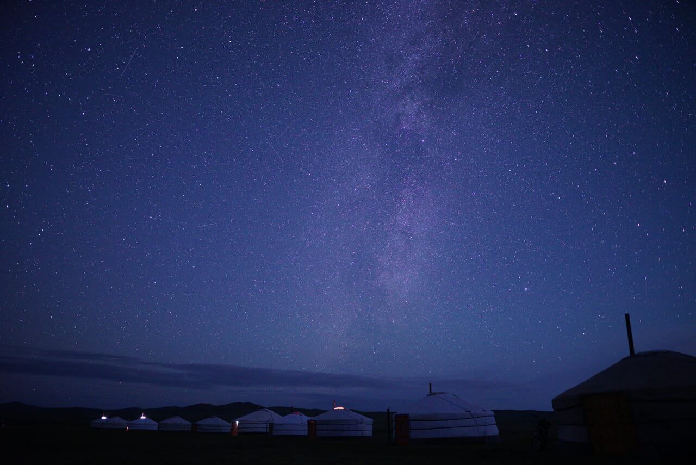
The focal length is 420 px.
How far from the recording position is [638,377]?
1218cm

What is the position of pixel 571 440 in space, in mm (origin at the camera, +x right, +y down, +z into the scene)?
(7029, 6558, 13266)

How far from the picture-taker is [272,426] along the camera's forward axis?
36344 millimetres

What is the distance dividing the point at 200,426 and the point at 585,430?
4103 centimetres

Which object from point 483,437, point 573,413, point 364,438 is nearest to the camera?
point 573,413

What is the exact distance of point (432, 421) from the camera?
2077cm

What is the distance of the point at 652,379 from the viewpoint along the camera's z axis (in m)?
11.8

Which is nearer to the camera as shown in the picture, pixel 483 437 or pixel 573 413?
pixel 573 413

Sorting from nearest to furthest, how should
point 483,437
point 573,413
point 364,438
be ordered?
point 573,413 < point 483,437 < point 364,438

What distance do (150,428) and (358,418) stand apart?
34.6m

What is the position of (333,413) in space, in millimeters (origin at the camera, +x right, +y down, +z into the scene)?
(-1052, 12695, 29625)

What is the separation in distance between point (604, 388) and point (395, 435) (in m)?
12.9

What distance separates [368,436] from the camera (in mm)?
29859

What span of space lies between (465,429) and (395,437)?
397 centimetres

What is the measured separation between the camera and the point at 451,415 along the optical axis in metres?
20.6

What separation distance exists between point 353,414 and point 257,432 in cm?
1435

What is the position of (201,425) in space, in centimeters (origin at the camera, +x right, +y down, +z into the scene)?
(-1526, 2005, 4388)

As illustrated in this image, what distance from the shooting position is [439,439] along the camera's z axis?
2038cm

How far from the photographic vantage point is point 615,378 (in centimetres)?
1269

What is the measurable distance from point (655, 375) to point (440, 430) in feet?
36.3

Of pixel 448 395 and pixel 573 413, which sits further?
pixel 448 395

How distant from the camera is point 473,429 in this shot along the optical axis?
20.5m

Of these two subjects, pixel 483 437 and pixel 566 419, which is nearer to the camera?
pixel 566 419
